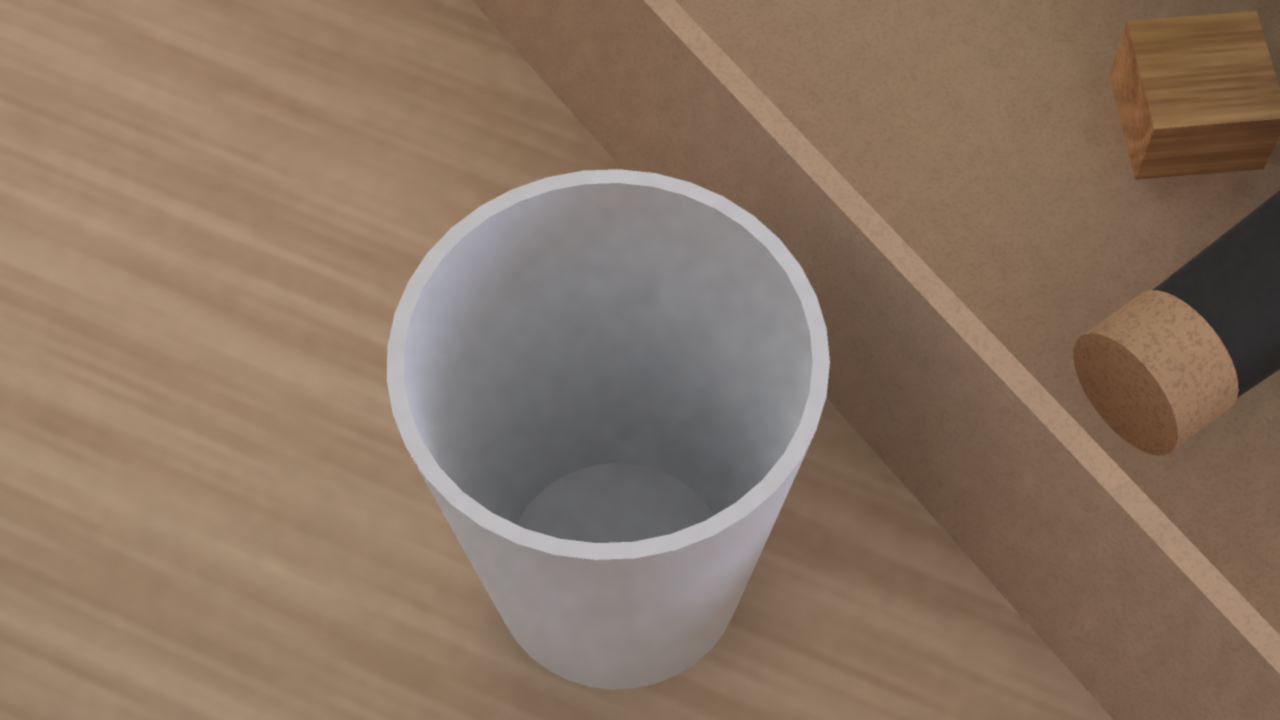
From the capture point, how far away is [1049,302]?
46.7cm

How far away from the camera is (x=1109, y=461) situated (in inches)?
14.50

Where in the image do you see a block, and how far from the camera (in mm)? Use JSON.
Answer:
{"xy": [1196, 95], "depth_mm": 469}

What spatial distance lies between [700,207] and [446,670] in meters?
0.125

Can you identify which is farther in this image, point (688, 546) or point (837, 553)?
point (837, 553)

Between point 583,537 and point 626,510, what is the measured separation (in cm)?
1.1

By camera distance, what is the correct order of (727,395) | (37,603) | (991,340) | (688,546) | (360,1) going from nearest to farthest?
1. (688,546)
2. (991,340)
3. (727,395)
4. (37,603)
5. (360,1)

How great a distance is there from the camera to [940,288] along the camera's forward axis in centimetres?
38.6

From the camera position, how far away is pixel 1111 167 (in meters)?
0.485

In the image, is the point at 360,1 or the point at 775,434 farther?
the point at 360,1

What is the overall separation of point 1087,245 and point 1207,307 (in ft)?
0.232

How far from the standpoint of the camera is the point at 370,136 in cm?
49.4

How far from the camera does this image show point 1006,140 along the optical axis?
0.489m

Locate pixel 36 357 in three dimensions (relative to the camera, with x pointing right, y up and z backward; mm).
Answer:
(-141, 1, -465)

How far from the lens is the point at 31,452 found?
0.454 metres

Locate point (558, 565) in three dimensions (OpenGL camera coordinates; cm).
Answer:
(-1.4, -3.5, -33.9)

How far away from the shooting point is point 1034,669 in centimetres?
42.8

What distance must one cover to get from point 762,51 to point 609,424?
0.394 feet
